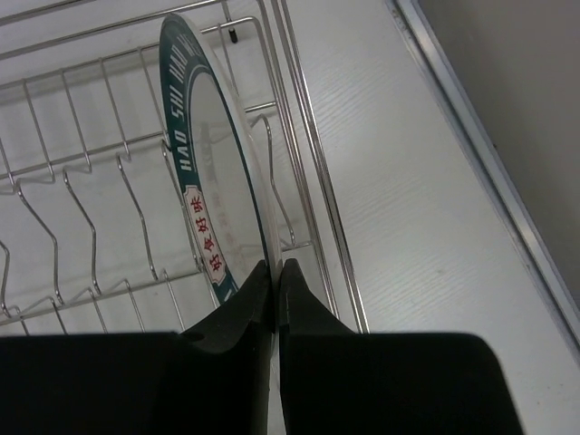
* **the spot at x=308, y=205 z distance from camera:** 30 cm
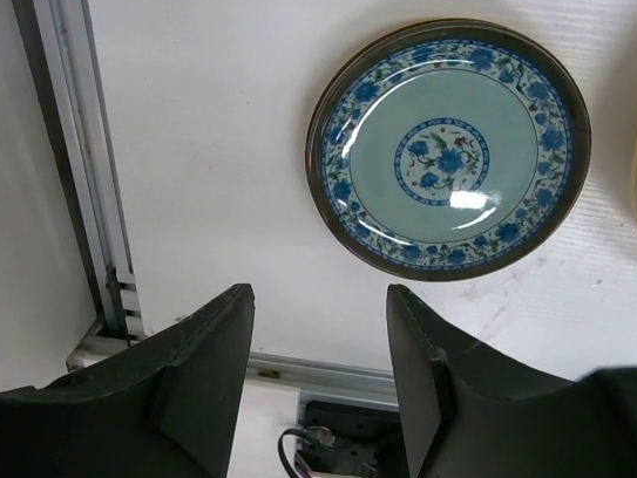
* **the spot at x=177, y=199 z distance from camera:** 31 cm
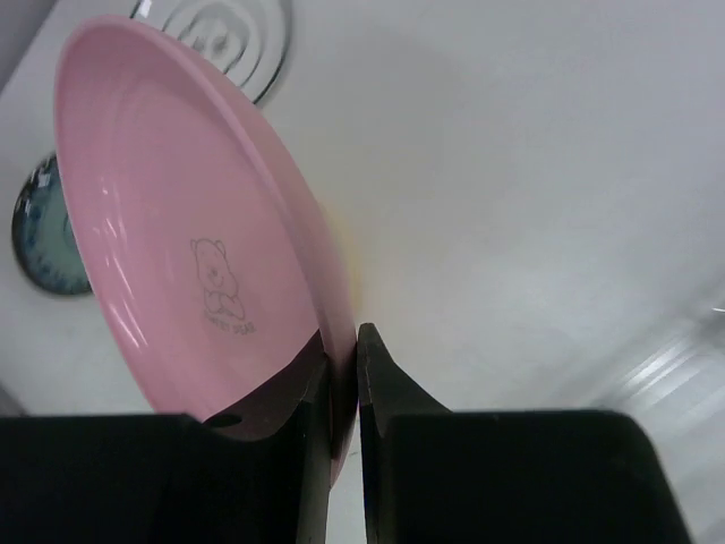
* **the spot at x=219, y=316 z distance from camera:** 21 cm
